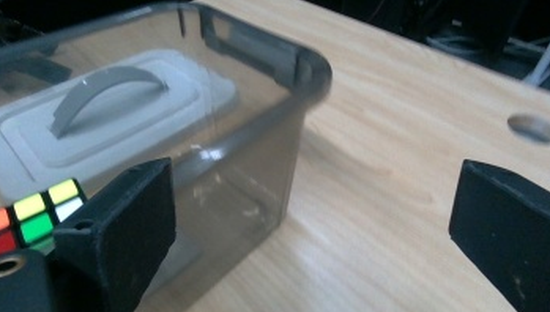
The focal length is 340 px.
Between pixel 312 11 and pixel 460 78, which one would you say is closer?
pixel 460 78

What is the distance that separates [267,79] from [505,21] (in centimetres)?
162.4

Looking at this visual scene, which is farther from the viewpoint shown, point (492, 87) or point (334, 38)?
point (334, 38)

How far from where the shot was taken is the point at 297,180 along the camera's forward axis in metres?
0.299

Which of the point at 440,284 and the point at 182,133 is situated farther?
the point at 182,133

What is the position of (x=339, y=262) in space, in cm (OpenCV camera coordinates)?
(4.6, 7.6, 24.2)

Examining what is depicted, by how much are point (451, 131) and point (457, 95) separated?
2.89 inches

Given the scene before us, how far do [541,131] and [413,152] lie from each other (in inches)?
5.87

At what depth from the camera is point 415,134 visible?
1.130ft

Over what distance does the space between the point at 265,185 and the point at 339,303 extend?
9.2 cm

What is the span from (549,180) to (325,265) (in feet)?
0.733

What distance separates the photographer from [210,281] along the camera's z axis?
229mm

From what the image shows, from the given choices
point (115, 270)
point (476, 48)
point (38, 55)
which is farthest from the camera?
point (476, 48)

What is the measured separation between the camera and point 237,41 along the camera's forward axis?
0.241 metres

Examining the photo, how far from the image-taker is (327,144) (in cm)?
33.4

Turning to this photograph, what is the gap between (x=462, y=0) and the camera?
5.782 feet

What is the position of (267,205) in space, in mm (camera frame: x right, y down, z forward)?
(-5, 33, 230)

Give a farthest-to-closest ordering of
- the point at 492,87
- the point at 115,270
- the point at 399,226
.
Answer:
the point at 492,87, the point at 399,226, the point at 115,270

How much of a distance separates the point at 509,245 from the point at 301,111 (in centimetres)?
12.2

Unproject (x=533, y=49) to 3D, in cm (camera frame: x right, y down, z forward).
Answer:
(134.4, -55.4, 176.3)

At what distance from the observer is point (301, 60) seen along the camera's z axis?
0.680 ft

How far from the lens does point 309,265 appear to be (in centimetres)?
24.0

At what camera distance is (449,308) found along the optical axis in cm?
21.8
